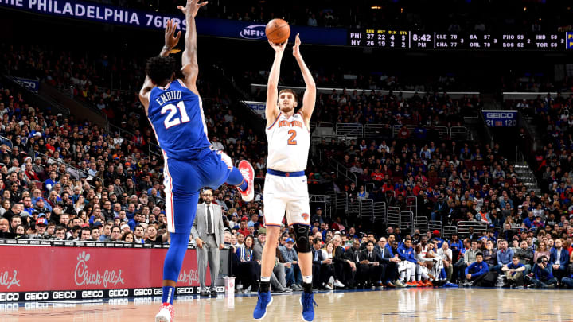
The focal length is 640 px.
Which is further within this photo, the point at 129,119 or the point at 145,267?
the point at 129,119

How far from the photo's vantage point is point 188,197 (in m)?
6.06

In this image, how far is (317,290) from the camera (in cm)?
1639

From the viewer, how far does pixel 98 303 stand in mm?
10859

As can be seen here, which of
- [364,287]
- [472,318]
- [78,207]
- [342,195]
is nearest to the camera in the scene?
[472,318]

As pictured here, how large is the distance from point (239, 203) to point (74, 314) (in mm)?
12161

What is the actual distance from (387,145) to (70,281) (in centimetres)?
1972

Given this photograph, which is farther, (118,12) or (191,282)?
(118,12)

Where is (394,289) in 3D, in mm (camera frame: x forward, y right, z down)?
(16766, 2807, 3356)

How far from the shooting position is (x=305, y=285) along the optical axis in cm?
743

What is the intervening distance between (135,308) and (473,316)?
4726mm

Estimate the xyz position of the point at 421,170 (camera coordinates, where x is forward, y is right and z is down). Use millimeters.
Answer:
(26828, 5620, 398)

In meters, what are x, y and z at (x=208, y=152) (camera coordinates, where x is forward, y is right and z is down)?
(6.20, -0.75, -0.08)

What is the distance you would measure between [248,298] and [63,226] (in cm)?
397

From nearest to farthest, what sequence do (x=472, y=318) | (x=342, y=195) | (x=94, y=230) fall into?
(x=472, y=318)
(x=94, y=230)
(x=342, y=195)

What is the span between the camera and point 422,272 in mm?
19047

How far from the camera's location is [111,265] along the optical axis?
480 inches

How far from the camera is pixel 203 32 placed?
2931 cm

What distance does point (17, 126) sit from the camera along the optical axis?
17.2m

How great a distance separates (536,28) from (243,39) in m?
14.7

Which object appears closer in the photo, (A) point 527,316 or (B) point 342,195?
(A) point 527,316

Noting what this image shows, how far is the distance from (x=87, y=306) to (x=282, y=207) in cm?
435

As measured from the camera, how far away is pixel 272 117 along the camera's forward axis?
7676 millimetres
